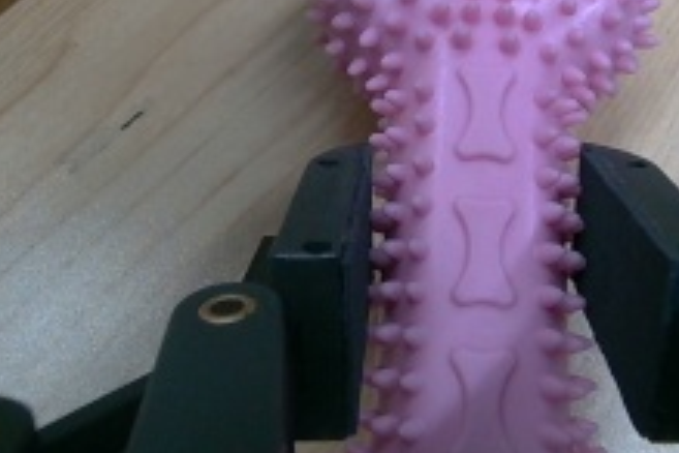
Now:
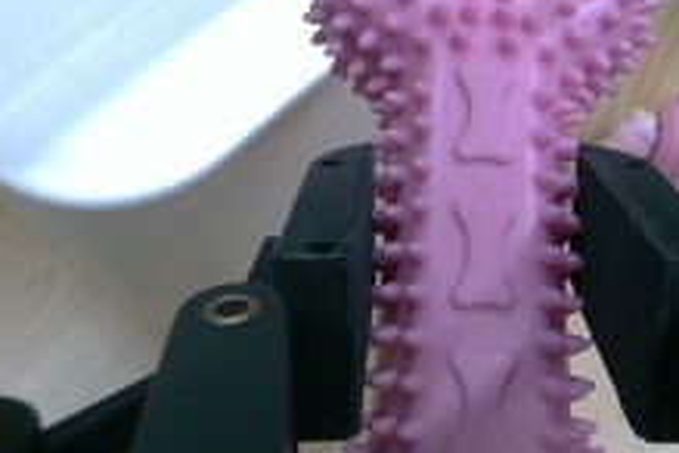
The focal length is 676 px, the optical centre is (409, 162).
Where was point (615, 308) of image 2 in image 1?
on the gripper
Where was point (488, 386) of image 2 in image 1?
moved
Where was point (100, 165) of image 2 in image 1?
out of view
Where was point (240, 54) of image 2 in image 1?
out of view
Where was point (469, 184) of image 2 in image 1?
moved
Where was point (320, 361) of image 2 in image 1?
on the gripper
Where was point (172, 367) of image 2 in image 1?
on the gripper
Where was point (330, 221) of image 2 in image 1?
on the gripper
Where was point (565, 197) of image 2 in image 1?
on the gripper
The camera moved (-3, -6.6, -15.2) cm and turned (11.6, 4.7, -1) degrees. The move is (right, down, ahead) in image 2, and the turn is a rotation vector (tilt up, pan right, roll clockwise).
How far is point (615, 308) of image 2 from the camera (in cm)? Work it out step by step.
Same point in image 1: it moves with the camera, so can't triangulate
Estimated depth ≈ 8.2 cm
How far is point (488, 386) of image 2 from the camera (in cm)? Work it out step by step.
Same point in image 1: it moved, so can't triangulate
Estimated depth ≈ 7.4 cm
